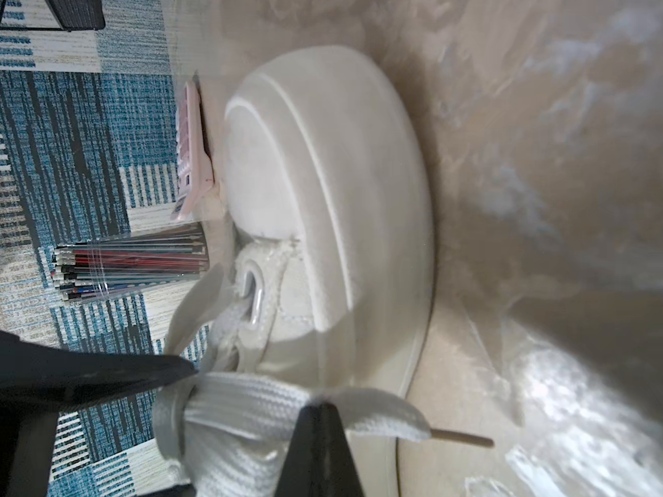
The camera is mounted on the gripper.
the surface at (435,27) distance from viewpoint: 9.5 cm
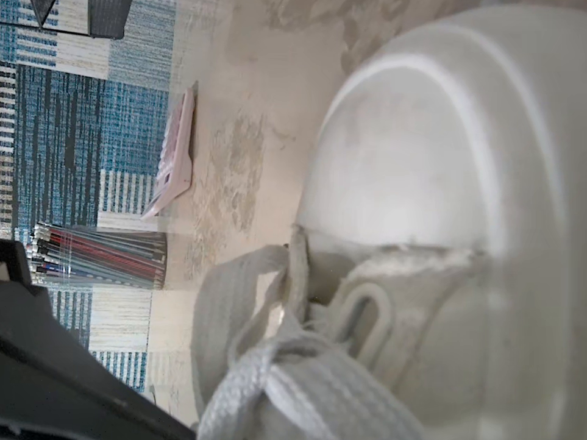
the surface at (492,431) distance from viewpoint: 8.0 cm
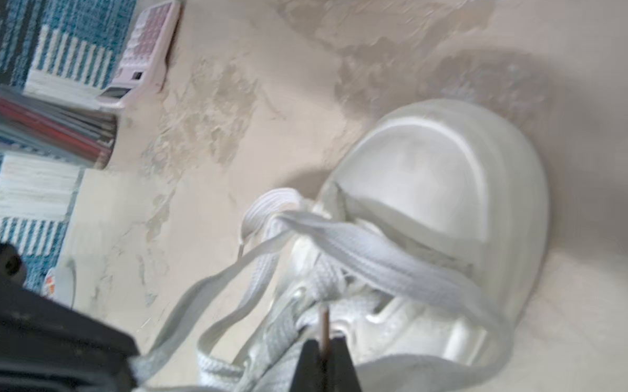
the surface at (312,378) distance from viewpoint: 8.2 cm
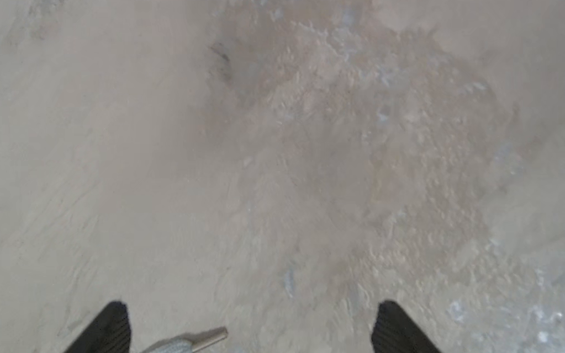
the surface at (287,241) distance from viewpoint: 17.0 cm
